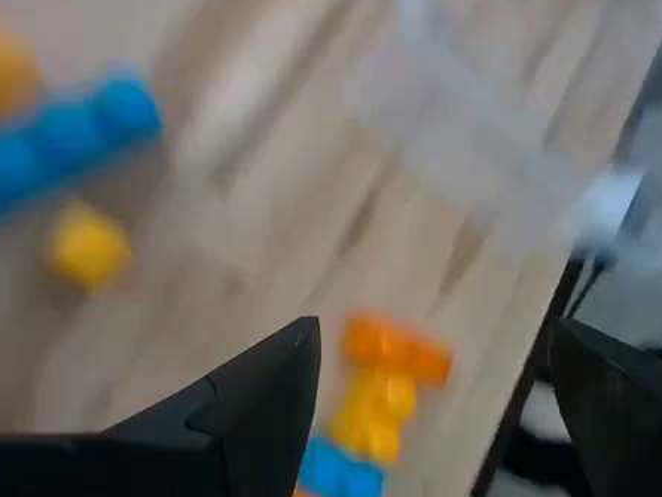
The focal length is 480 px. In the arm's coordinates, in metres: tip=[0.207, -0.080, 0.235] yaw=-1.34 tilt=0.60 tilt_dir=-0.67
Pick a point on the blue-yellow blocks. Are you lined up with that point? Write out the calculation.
Blue-yellow blocks: at (21, 134)
Going straight down, the gripper lands at: (238, 287)
Offset right in the picture ≈ -0.113 m
Offset up in the picture ≈ 0.080 m
Picture right, in the arm's axes = (cos(yaw), sin(yaw)) = (cos(-1.34), sin(-1.34)) = (0.229, -0.973)
Picture up, in the arm's axes = (-sin(yaw), cos(yaw)) = (0.973, 0.229)
Move = offset right × picture right + offset up × picture up = -0.113 × (0.229, -0.973) + 0.080 × (0.973, 0.229) = (0.052, 0.128) m
New position = tip + move = (0.207, -0.080) + (0.052, 0.128) = (0.259, 0.048) m
Length of the move = √(0.052² + 0.128²) = 0.138 m
Lined up (within 0.02 m)? 0.138 ≥ 0.02, so no
